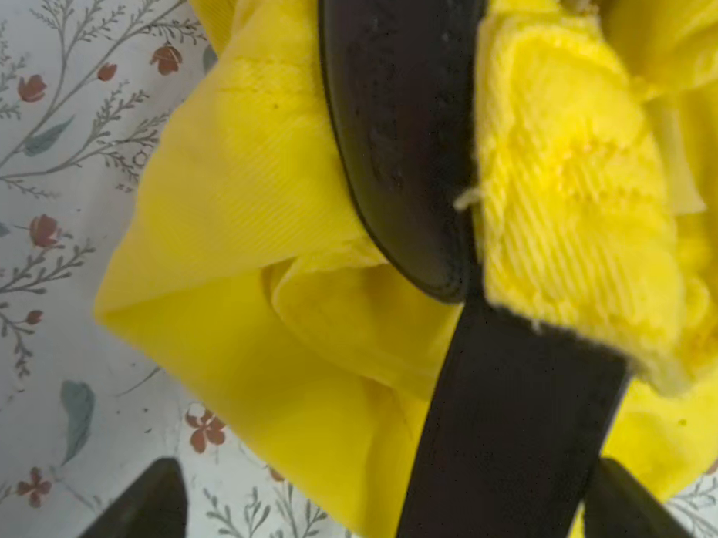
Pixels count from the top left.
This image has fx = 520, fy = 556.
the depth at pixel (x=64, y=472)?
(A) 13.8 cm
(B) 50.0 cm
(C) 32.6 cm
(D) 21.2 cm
(D) 21.2 cm
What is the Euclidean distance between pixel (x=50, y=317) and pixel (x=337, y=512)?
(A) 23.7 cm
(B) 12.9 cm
(B) 12.9 cm
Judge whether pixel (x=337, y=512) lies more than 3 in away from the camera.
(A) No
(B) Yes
(B) Yes
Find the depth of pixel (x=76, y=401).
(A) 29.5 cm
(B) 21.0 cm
(B) 21.0 cm
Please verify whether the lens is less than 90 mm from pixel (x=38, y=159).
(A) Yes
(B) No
(B) No
